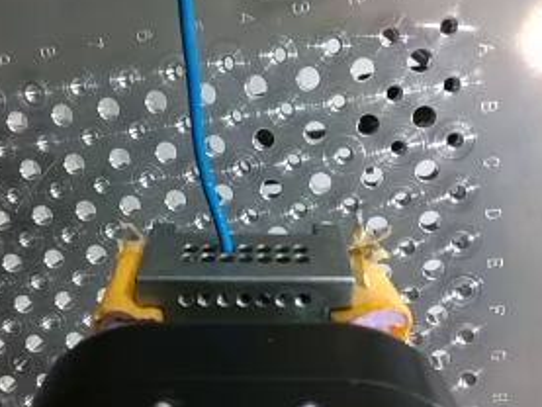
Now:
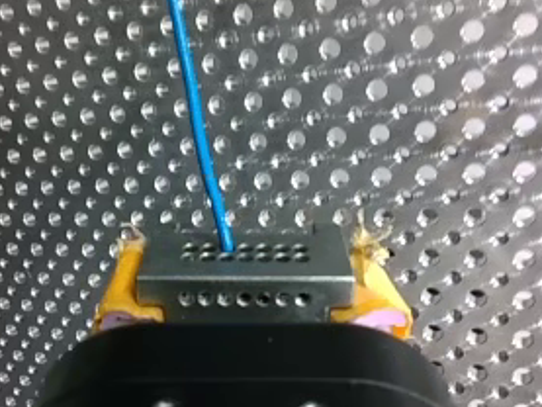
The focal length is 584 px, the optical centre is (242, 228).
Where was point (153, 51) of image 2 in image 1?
out of view
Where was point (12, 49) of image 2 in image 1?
out of view
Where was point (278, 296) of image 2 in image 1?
moved
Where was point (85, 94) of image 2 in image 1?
out of view
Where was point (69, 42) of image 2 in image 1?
out of view
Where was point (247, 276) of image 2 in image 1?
moved
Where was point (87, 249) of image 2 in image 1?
out of view
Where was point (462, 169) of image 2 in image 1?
out of view
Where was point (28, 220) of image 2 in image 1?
out of view
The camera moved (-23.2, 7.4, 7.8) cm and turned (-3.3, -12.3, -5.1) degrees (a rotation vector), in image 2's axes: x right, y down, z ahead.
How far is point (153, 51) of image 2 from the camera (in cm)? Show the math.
Same point in image 1: out of view, so can't triangulate
Depth ≈ 30.2 cm
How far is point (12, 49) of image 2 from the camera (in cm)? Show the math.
Same point in image 1: out of view, so can't triangulate
Depth ≈ 33.6 cm
